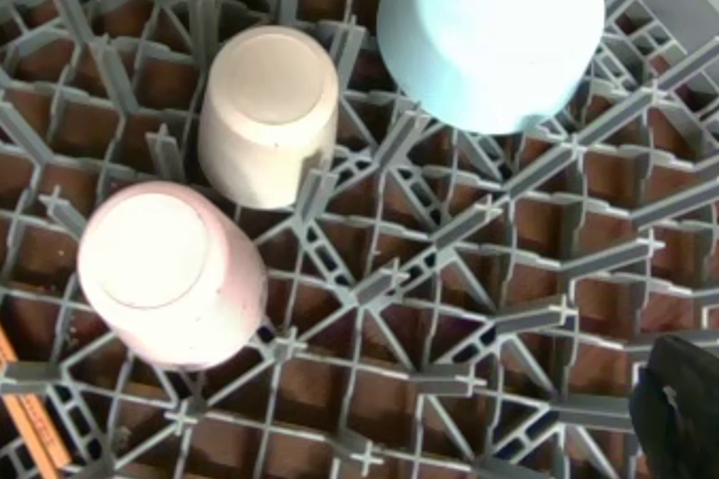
Input: If a hand at the photo's centre reaches for the light-blue bowl at (492,1), does it go right or left?
[1] right
[2] left
Output: [1]
Input: If this photo were flipped horizontally, would the white cup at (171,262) appear on the right or left side of the gripper?
[1] left
[2] right
Output: [2]
Input: If you stood beside the camera facing the same way as the lens, which side is the light-blue bowl at (492,1) on, left or right?
[1] left
[2] right
Output: [2]
